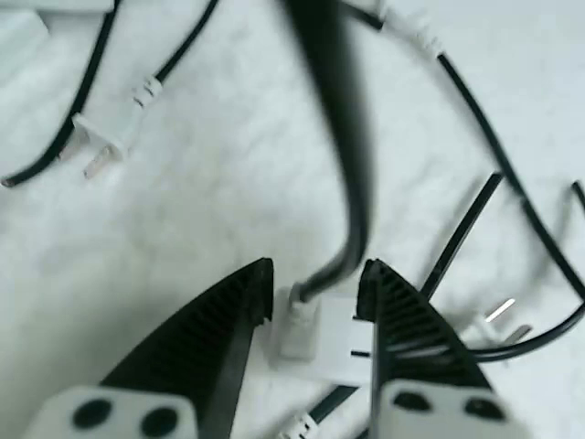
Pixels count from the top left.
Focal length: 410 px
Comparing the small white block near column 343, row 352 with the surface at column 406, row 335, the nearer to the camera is the surface at column 406, row 335.
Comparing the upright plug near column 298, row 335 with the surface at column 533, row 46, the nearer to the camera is the upright plug near column 298, row 335.
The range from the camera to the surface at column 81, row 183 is 17 centimeters.
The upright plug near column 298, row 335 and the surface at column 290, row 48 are 14 centimeters apart.
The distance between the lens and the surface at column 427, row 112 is 20 centimeters.
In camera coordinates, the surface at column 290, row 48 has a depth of 20 centimeters.
